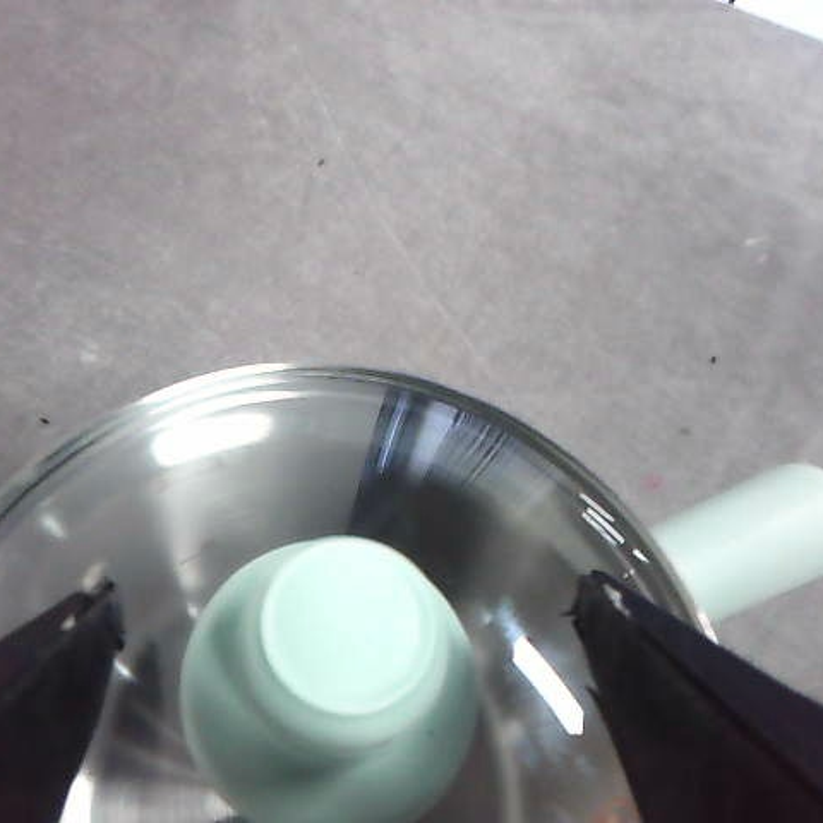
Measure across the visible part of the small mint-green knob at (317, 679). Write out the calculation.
Real size ≈ 4.9 cm
Edges: (180, 679), (477, 679)
Size in the image = 477 - 180 = 297 px
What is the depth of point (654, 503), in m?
0.35
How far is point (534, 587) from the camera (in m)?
0.17
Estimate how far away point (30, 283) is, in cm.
38.6
